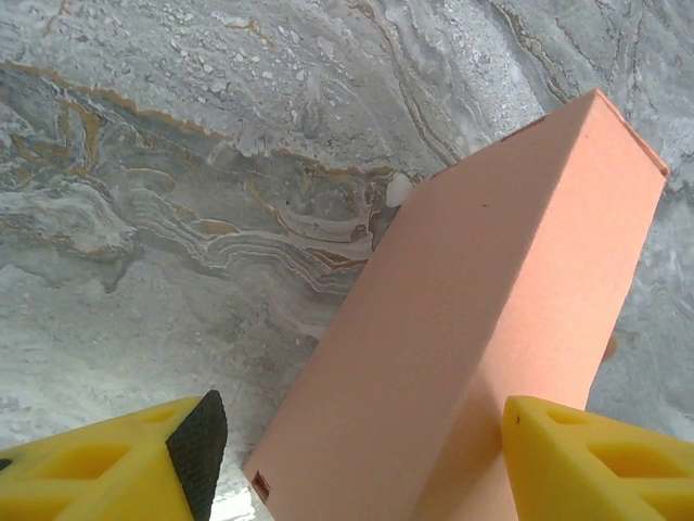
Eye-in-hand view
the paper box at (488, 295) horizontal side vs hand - right
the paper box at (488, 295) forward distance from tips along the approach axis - 0.024 m
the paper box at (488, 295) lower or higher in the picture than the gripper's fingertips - higher
